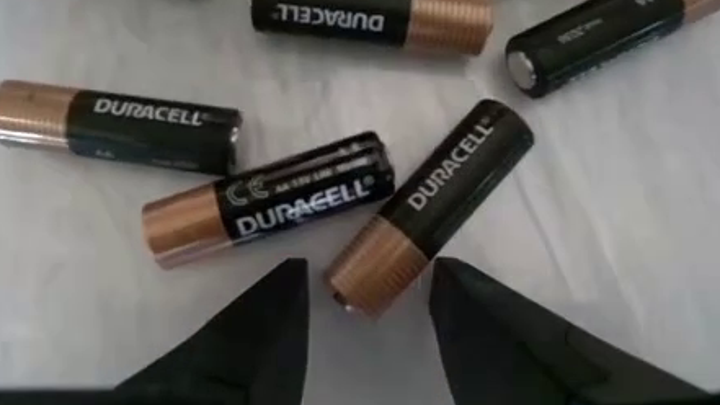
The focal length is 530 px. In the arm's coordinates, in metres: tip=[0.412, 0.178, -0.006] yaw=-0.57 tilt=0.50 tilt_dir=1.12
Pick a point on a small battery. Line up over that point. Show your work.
Small battery: at (332, 180)
Going straight down, the gripper lands at: (379, 278)
Offset right in the picture: about -0.009 m
Offset up in the picture: about 0.018 m
Picture right, in the arm's axes = (cos(yaw), sin(yaw)) = (cos(-0.57), sin(-0.57)) = (0.842, -0.540)
Picture up, in the arm's axes = (-sin(yaw), cos(yaw)) = (0.540, 0.842)
Move = offset right * picture right + offset up * picture up = -0.009 * (0.842, -0.540) + 0.018 * (0.540, 0.842) = (0.002, 0.020) m
New position = tip + move = (0.412, 0.178) + (0.002, 0.020) = (0.414, 0.198) m
Distance to move = sqrt(0.002^2 + 0.020^2) = 0.02010 m
Lined up to begin with (within 0.02 m)? 0.02010 >= 0.02, so no
